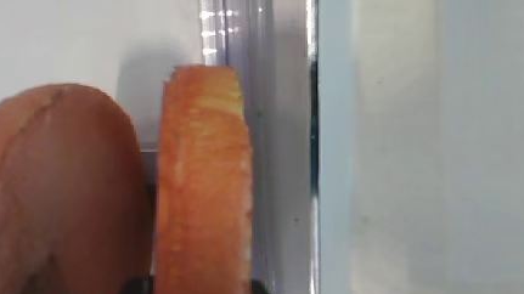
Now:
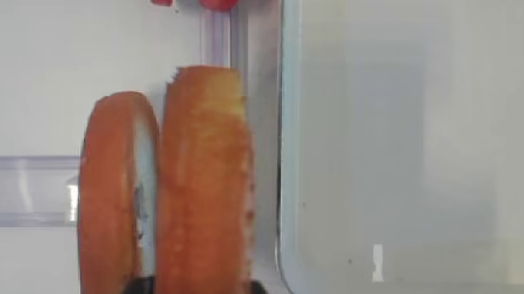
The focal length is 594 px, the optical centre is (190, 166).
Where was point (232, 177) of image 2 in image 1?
moved
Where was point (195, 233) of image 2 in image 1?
moved
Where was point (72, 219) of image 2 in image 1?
hidden
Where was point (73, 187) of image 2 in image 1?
hidden
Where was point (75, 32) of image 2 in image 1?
out of view
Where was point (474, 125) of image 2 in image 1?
out of view
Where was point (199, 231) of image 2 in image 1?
moved
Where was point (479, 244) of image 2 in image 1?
out of view
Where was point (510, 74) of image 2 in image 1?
out of view
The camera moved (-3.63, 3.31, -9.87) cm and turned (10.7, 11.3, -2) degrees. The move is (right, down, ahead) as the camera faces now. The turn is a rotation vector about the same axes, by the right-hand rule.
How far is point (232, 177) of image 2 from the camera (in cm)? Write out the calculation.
In image 1: it moved, so can't triangulate
Estimated depth: about 9.8 cm
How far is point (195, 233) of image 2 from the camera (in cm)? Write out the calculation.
In image 1: it moved, so can't triangulate
Estimated depth: about 9.6 cm
